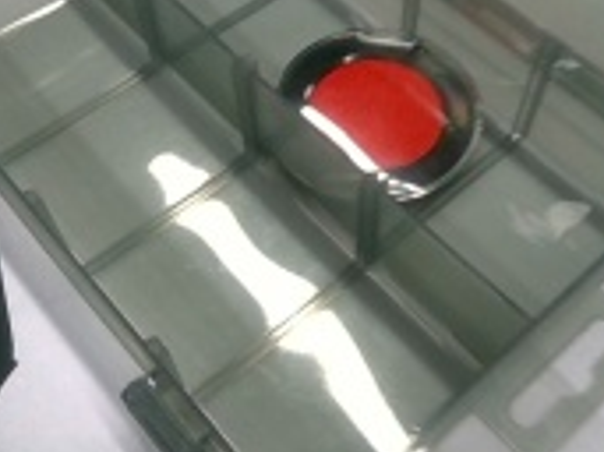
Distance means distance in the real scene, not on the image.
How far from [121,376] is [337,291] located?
60mm

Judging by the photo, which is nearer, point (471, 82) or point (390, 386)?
point (390, 386)

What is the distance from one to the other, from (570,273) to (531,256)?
1.1cm

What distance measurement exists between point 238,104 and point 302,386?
0.08 meters

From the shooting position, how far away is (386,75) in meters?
0.23

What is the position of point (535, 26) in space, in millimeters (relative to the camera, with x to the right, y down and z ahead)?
(62, -53, 202)

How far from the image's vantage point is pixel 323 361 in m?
0.20

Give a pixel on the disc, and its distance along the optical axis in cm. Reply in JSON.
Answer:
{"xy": [386, 111], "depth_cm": 22.8}

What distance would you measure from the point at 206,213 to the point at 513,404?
3.89 inches

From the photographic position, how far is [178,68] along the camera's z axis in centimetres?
24.4

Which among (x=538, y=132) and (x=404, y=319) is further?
(x=538, y=132)

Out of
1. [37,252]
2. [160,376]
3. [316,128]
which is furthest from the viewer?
[37,252]

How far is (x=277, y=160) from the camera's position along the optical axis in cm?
22.3

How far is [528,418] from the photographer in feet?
0.62

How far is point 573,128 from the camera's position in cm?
21.1

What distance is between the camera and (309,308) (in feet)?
0.68

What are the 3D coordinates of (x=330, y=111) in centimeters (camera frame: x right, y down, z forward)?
(0.9, -3.4, 22.9)

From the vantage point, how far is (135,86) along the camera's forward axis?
246 mm
